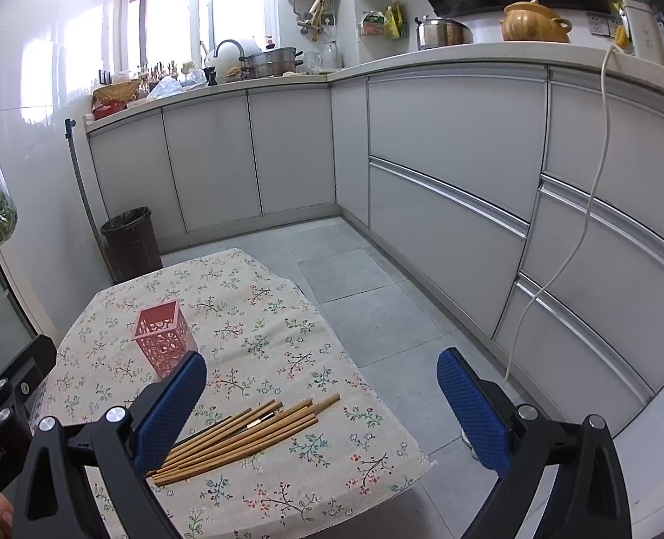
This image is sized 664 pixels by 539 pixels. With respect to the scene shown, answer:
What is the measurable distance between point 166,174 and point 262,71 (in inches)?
28.74

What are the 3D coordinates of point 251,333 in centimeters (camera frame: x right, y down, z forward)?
(-13.9, 11.0, 47.4)

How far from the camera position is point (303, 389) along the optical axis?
38.1cm

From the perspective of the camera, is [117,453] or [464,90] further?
[464,90]

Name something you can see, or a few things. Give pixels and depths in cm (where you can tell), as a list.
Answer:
- white cable (607, 138)
- chopsticks (244, 436): 31.0 cm
- holder (162, 338): 34.9 cm

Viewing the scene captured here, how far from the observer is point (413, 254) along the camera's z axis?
0.964 meters

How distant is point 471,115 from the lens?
54.0 centimetres

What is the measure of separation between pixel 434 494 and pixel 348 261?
93.0 centimetres

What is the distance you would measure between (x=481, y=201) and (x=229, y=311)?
24.13 inches

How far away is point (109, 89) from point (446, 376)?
1606mm

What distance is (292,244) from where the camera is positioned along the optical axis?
1353 millimetres

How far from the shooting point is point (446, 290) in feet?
2.704

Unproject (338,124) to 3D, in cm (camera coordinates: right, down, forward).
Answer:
(3.4, -69.6, 125.0)

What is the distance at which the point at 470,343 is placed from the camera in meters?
0.765

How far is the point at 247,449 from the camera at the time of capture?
0.964 ft

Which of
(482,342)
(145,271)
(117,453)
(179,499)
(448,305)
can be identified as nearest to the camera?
(117,453)

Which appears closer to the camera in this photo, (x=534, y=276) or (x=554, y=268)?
(x=554, y=268)

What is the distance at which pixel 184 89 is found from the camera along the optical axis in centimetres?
103.2
